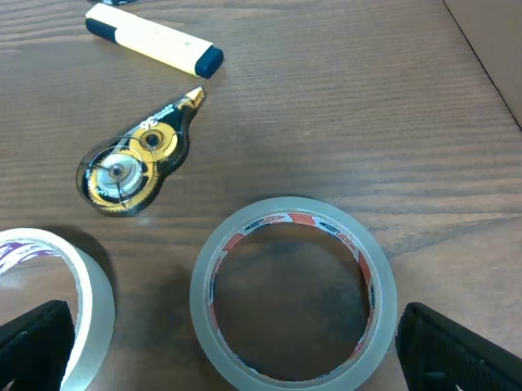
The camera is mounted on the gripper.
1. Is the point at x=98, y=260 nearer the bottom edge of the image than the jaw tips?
No.
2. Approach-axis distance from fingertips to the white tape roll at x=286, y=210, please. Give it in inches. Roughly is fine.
3 in.
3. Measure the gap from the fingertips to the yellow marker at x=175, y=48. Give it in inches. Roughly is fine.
8 in.
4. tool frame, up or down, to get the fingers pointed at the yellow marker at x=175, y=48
Up.
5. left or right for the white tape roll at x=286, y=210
Right.
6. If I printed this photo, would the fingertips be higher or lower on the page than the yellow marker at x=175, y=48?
Lower.
